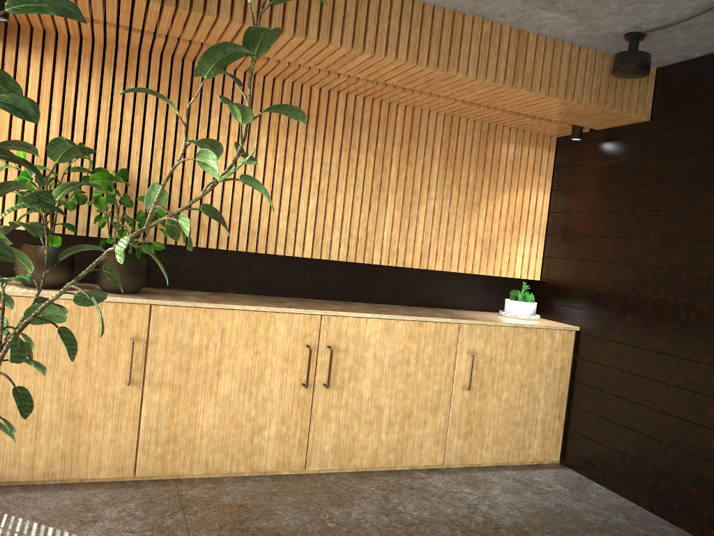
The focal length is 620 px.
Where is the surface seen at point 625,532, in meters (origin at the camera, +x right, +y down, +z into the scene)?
(1.88, 1.85, 4.32)

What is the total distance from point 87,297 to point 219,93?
2904 mm

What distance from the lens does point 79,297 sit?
2.35m

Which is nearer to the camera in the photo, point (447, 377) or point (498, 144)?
point (447, 377)

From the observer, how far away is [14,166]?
4.39 m

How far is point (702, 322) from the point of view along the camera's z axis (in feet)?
14.7

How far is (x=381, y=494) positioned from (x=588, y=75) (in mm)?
3547

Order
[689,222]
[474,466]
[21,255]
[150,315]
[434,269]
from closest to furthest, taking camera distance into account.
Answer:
[21,255]
[150,315]
[689,222]
[474,466]
[434,269]

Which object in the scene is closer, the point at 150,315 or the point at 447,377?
the point at 150,315

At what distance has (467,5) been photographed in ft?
13.8

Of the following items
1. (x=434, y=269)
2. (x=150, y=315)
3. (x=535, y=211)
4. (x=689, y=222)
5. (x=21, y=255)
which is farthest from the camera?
(x=535, y=211)

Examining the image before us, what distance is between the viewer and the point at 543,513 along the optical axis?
4.50 metres

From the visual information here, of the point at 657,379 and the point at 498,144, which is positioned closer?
the point at 657,379

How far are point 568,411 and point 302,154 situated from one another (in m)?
3.32

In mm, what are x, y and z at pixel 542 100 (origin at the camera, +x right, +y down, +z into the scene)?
(1446, -1299, 4810)

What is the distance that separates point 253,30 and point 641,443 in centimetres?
434

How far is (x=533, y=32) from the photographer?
15.0 ft

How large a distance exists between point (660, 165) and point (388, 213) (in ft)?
7.35

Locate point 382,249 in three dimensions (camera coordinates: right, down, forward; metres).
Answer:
(0.23, -0.16, 5.51)

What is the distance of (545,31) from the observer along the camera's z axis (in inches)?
179

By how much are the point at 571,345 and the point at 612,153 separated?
5.71 ft

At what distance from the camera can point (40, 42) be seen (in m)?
4.39

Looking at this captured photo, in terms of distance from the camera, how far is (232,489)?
14.2 feet
